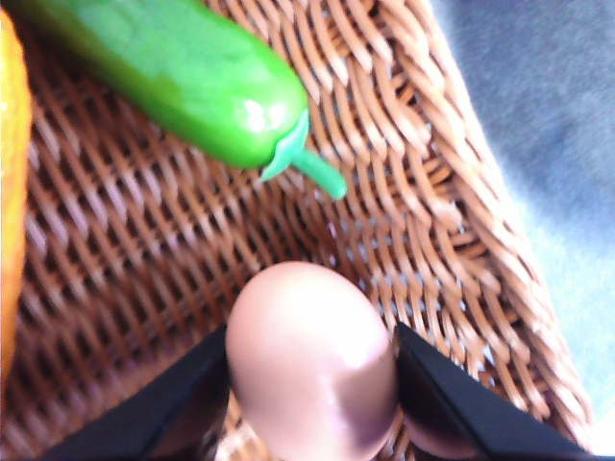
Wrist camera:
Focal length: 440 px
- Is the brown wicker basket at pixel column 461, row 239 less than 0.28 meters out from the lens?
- Yes
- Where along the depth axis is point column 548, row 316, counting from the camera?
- 0.117 meters
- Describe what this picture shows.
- A woven wicker basket holds a shiny green pepper-like vegetable, a pinkish-brown egg-like object near the dark gripper fingers, and part of a yellow-orange item at the left edge.
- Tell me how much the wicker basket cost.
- I can't tell the basket's price from a photo.
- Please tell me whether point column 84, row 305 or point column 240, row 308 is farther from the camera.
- Point column 84, row 305
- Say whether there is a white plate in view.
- No, there's no white plate.
